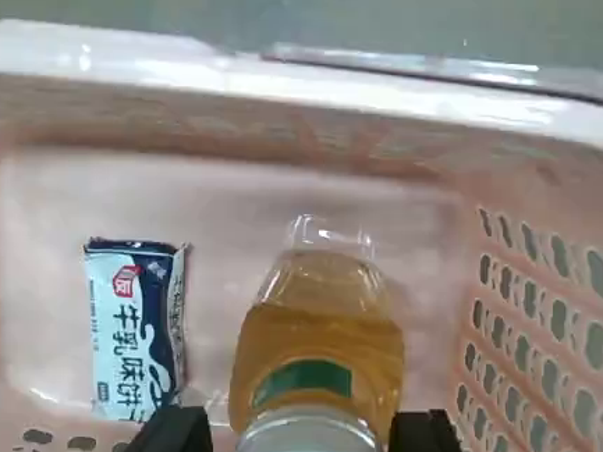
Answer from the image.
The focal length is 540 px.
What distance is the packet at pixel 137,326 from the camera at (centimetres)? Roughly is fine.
26cm
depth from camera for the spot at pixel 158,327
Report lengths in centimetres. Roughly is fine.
26cm
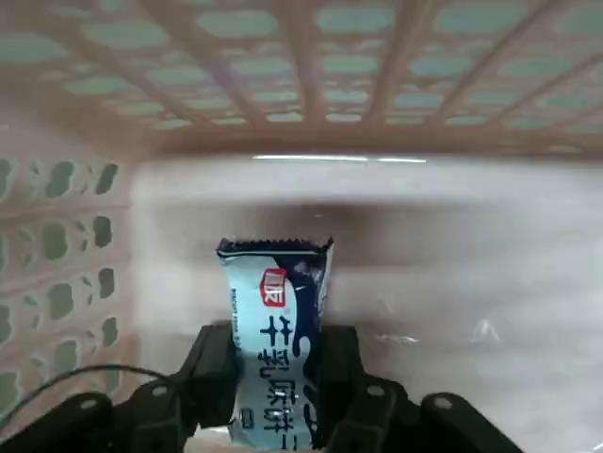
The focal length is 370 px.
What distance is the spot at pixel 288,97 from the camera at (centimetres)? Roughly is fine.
11cm
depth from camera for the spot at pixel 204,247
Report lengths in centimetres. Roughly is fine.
17cm
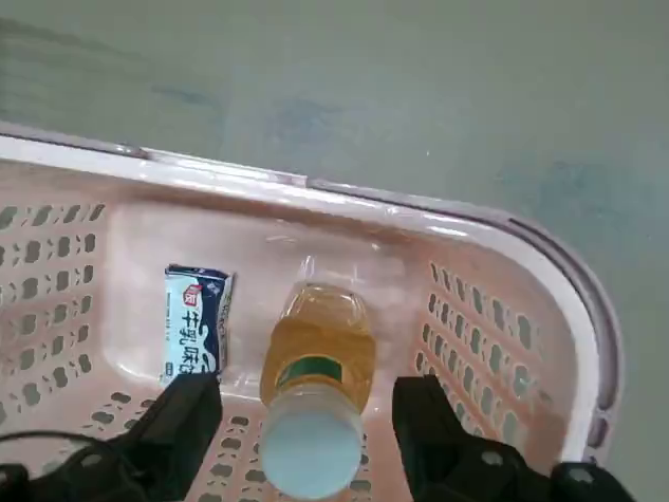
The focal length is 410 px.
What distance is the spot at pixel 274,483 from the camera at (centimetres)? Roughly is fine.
15cm
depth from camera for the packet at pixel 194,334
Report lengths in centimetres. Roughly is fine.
29cm
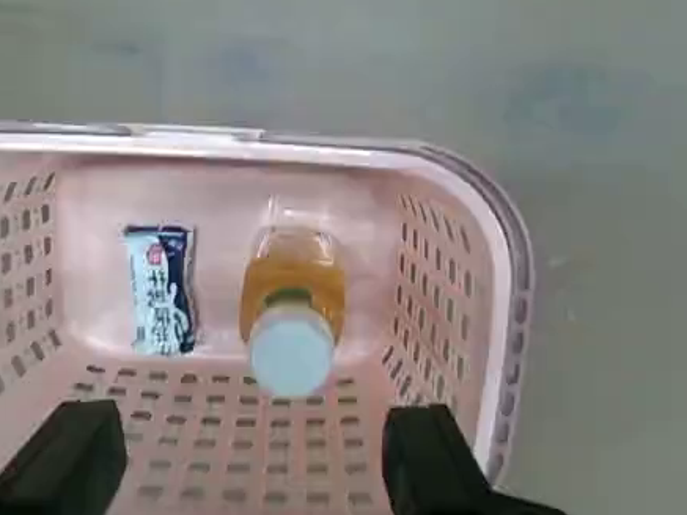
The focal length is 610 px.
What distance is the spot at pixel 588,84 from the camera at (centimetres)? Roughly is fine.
42cm
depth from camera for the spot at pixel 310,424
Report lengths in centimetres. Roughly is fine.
39cm
